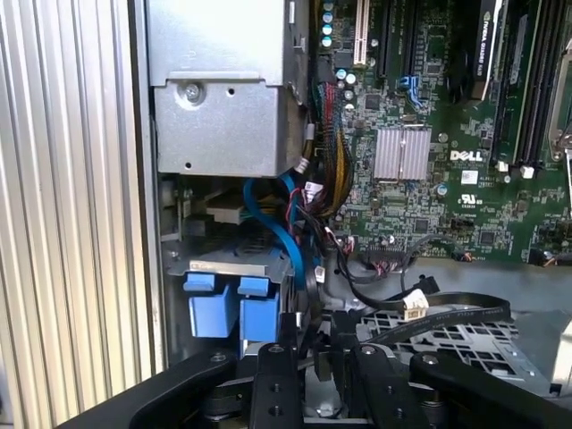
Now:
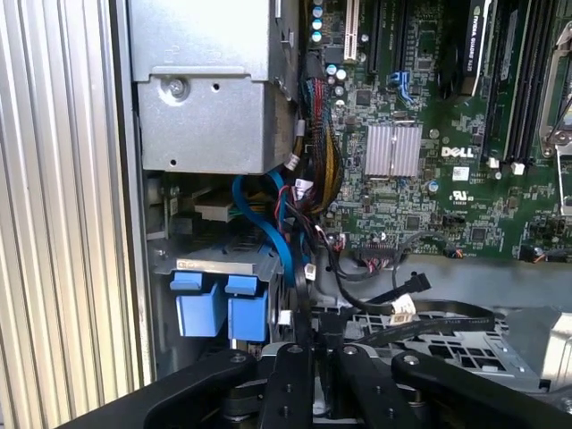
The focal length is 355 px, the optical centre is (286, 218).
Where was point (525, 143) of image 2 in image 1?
[534, 147]
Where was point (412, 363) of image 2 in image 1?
[431, 362]
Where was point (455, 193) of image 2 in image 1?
[464, 196]
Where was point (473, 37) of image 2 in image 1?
[483, 42]
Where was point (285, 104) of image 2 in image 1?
[296, 108]
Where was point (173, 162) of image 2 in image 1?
[188, 165]
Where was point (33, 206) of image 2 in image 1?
[45, 208]
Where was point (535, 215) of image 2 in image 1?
[545, 219]
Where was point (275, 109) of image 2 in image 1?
[288, 113]
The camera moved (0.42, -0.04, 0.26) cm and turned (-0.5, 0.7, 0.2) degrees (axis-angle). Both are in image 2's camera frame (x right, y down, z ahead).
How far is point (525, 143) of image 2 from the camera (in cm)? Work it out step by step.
Same point in image 1: (534, 147)
Lens distortion: small
Without the rotation = (534, 147) rotated by (0.5, -0.7, -0.2) degrees = (528, 144)
Parallax in x = 528 − 525 = 3 px, too small to triangulate
Depth ≈ 27.9 cm
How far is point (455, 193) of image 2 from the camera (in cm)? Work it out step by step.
Same point in image 1: (464, 196)
Lens distortion: small
Without the rotation = (464, 196) rotated by (0.5, -0.7, -0.2) degrees = (459, 192)
Parallax in x = 459 − 455 = 4 px, too small to triangulate
Depth ≈ 30.3 cm
